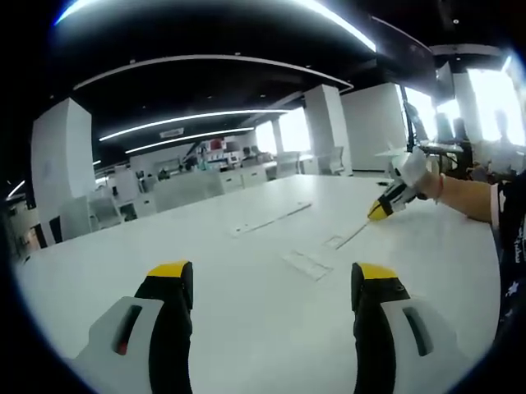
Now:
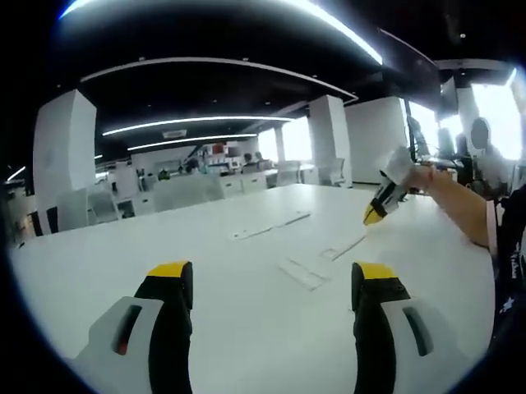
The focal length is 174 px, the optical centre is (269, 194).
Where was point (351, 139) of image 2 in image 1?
[349, 127]
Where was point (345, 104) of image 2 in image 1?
[341, 93]
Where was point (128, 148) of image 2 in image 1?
[126, 152]
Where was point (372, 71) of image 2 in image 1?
[366, 59]
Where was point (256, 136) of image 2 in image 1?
[253, 130]
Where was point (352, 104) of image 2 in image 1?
[348, 92]
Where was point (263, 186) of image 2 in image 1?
[263, 179]
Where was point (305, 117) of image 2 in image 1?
[301, 108]
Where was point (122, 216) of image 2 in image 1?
[125, 219]
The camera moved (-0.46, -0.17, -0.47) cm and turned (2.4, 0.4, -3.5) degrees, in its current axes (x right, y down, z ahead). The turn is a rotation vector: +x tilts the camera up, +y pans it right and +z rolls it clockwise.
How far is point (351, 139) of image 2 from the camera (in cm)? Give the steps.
Same point in image 1: (349, 127)
Lens distortion: too large to triangulate
Estimated depth ≈ 482.0 cm
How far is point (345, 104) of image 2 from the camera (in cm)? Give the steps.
Same point in image 1: (341, 93)
Lens distortion: too large to triangulate
Estimated depth ≈ 475.3 cm
